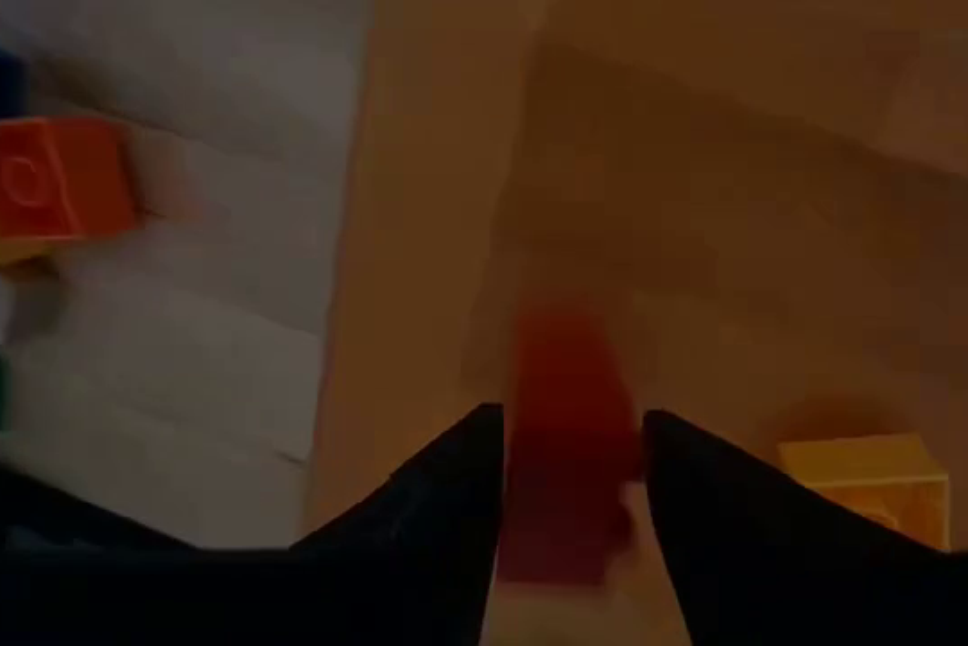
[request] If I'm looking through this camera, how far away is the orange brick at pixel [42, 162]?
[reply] 15.4 cm
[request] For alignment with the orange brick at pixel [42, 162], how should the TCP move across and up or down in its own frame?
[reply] 13.9 cm to the left, 4.3 cm up
